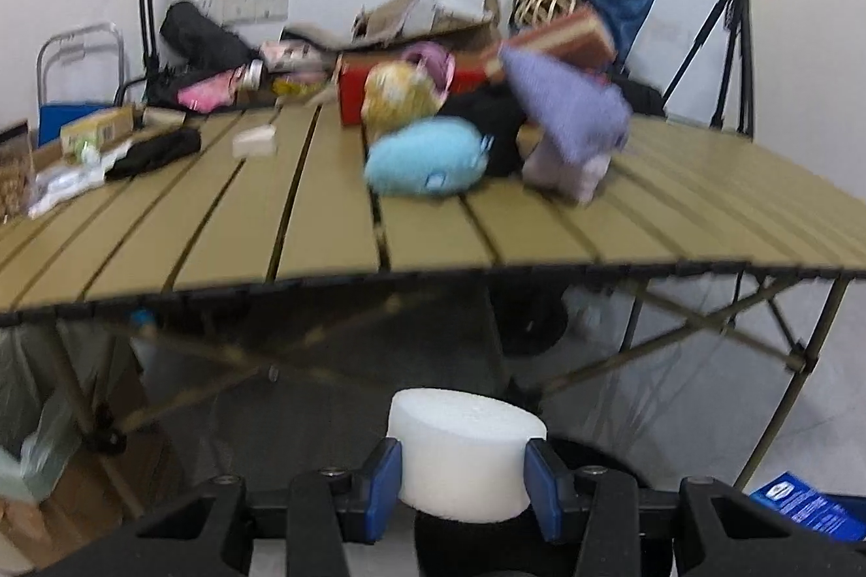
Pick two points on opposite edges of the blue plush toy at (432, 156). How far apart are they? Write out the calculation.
Real size ≈ 8.5 cm
Edge pixels: (368, 156), (488, 156)
Size in the image = 488 − 368 = 120 px
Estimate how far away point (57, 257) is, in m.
0.250
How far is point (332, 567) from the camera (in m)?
0.066
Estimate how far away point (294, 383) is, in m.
0.892
